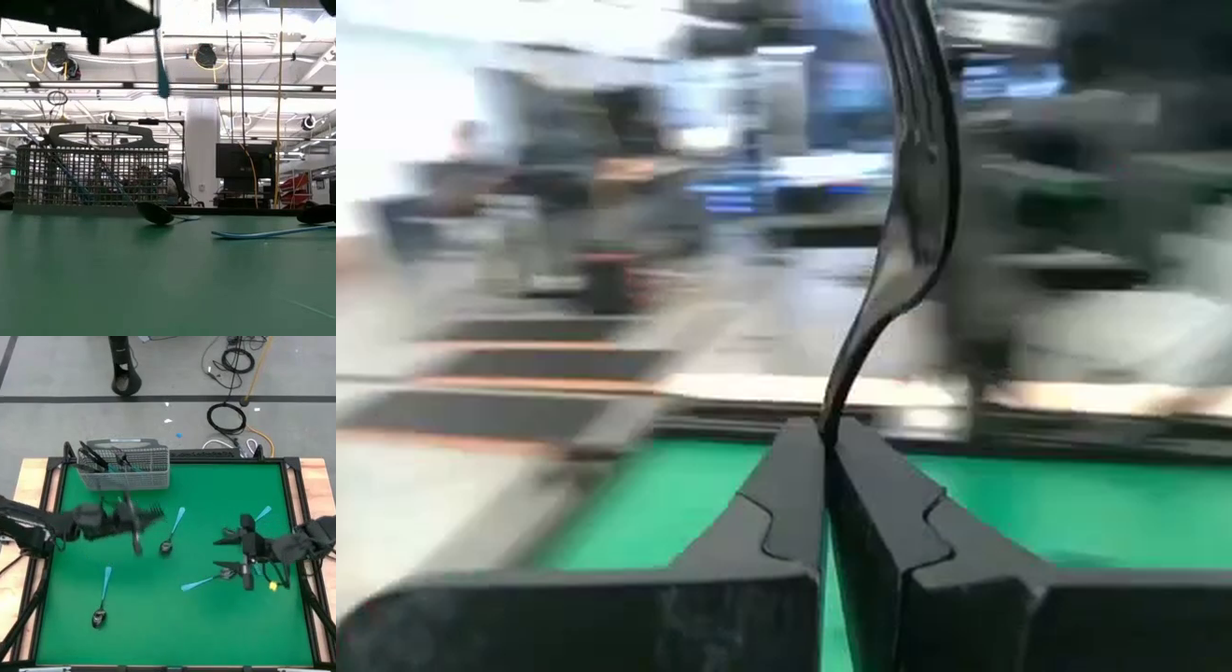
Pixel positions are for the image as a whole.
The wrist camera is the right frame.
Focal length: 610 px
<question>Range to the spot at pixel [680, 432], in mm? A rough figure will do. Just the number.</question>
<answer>694</answer>
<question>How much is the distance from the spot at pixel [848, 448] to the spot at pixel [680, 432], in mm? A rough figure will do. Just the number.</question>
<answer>625</answer>
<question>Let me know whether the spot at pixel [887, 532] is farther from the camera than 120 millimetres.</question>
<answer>nope</answer>
